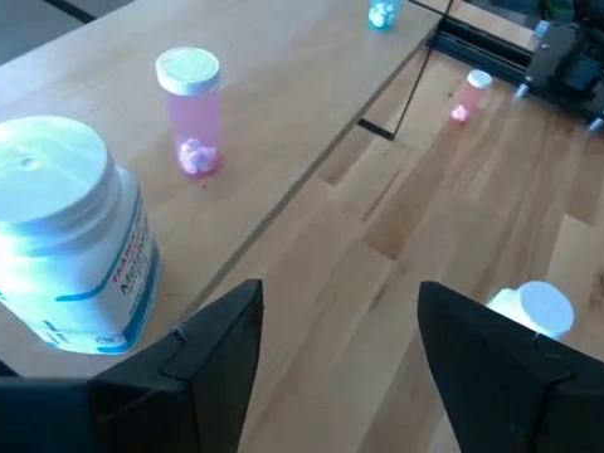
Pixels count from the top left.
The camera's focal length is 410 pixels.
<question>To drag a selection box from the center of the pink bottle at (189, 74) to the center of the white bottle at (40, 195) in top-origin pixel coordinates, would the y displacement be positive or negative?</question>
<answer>Positive</answer>
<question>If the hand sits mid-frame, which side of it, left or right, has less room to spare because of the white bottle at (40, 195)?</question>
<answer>Left</answer>
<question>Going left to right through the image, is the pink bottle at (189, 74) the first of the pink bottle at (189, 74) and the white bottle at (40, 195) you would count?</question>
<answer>No</answer>
